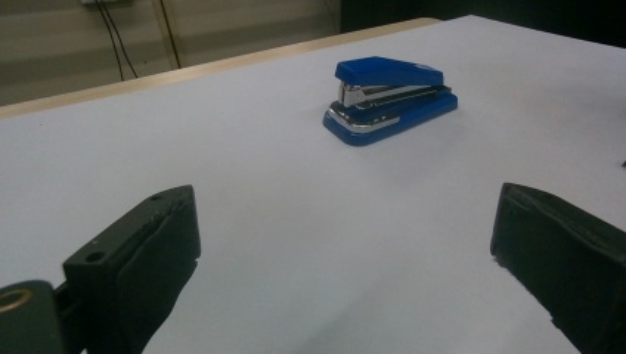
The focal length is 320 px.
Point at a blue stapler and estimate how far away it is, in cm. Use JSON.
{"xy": [394, 93], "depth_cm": 28.8}
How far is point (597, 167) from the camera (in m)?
0.245
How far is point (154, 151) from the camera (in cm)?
26.7
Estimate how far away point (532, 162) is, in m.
0.251
